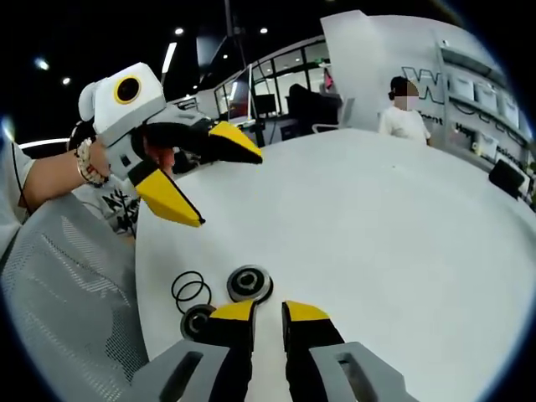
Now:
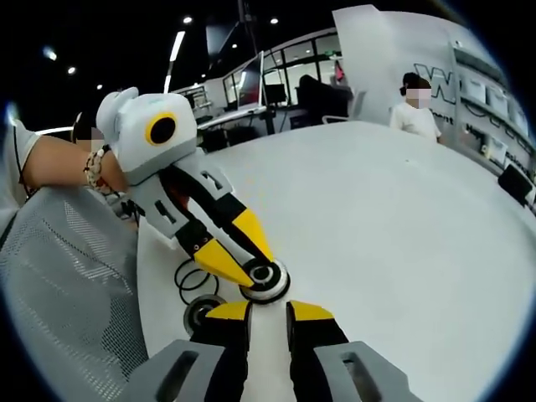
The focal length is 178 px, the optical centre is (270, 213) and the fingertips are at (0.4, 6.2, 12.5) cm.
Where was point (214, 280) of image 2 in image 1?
[207, 291]
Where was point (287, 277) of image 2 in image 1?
[270, 282]
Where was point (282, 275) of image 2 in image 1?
[265, 280]
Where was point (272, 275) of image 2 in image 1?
[257, 281]
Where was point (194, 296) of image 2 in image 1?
[189, 305]
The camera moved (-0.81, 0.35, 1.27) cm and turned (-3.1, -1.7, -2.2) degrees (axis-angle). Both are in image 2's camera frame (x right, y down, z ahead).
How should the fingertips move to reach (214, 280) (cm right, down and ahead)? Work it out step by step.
In image 1: (207, 291)
Lens distortion: too large to triangulate
Depth: about 15.8 cm
Right of the camera: about -5.4 cm
Down from the camera: about 6.5 cm
From the fingertips = (right, down, depth) - fingertips = (-5.4, 6.5, 15.8) - (0.4, 6.2, 12.5) = (-5.8, 0.3, 3.3) cm
Between the fingers? no
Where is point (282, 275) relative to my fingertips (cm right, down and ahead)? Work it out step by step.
In image 1: (265, 280)
Lens distortion: too large to triangulate
Depth: about 13.5 cm
Right of the camera: about 1.0 cm
Down from the camera: about 4.9 cm
From the fingertips = (right, down, depth) - fingertips = (1.0, 4.9, 13.5) - (0.4, 6.2, 12.5) = (0.6, -1.3, 1.0) cm
Between the fingers? maybe
